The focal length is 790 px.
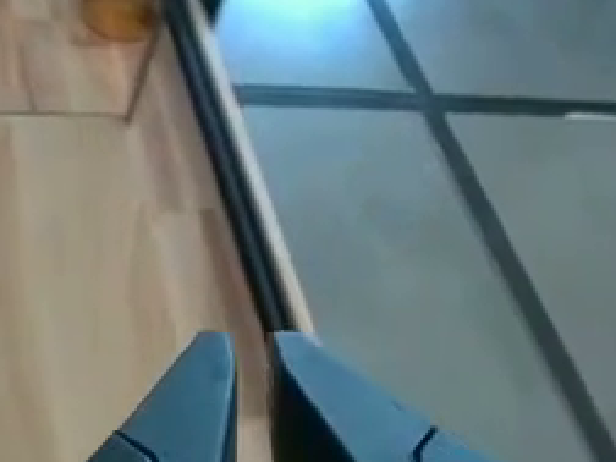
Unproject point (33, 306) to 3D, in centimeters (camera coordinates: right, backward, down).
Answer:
(-16.8, -46.5, 4.6)

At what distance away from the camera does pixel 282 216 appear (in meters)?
1.790

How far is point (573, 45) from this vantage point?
274.0 centimetres

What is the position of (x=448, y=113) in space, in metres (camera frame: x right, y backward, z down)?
(0.373, -2.262, -0.322)

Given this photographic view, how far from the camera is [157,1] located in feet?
2.423

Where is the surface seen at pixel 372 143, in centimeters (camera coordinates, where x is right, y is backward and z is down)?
(15.4, -206.8, -22.3)

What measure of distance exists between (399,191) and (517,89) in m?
0.689

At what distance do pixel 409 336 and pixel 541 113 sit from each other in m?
1.001

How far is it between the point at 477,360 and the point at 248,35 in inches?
40.27

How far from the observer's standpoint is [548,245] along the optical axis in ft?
6.873

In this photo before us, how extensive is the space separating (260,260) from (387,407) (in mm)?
515

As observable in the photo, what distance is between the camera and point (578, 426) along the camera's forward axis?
5.846 feet

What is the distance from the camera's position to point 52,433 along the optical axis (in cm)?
42.5

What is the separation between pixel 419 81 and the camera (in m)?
2.307

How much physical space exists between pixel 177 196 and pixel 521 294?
1.471m

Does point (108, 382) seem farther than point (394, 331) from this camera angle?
No

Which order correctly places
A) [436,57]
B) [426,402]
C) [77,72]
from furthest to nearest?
[436,57], [426,402], [77,72]

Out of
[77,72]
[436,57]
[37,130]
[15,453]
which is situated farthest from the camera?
[436,57]

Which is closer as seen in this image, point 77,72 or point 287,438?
point 287,438

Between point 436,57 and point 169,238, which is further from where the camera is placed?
point 436,57

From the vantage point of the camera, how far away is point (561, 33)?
108.57 inches

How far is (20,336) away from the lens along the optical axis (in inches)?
17.75

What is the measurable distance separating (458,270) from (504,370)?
10.09 inches
